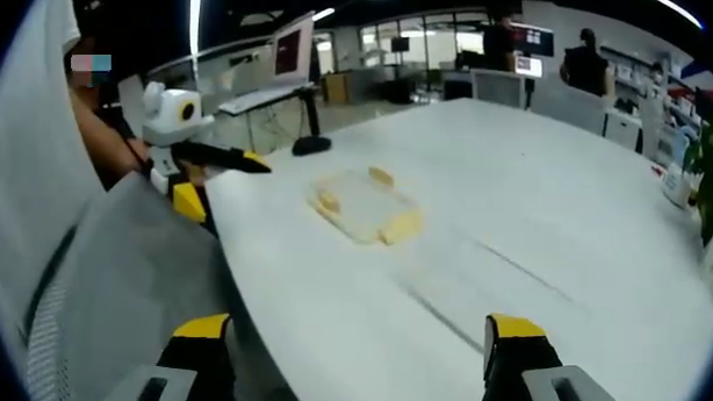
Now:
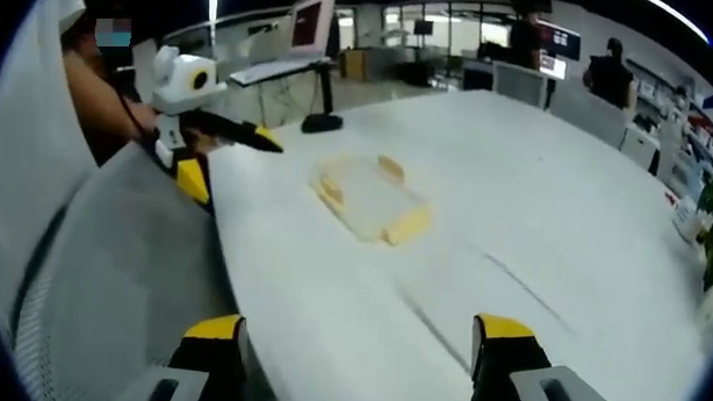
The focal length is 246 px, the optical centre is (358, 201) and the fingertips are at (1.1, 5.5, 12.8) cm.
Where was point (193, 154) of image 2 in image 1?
[187, 179]
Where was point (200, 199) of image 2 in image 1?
[198, 219]
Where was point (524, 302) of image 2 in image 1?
[524, 283]
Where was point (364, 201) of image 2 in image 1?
[359, 209]
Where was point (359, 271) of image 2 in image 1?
[360, 270]
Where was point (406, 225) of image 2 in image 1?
[399, 225]
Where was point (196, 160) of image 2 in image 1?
[191, 185]
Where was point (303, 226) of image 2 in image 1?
[303, 237]
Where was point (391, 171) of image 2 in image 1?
[381, 179]
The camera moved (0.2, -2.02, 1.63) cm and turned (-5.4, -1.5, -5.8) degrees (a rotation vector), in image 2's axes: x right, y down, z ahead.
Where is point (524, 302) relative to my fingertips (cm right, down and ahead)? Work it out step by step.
Same point in image 1: (524, 283)
Lens distortion: too large to triangulate
Depth by eye ≈ 18.9 cm
Right of the camera ≈ 16.6 cm
Down from the camera ≈ 10.1 cm
From the fingertips = (right, down, depth) - fingertips = (16.6, 10.1, 18.9) - (1.1, 5.5, 12.8) = (15.5, 4.6, 6.1) cm
Is that point where the fingertips would close? no
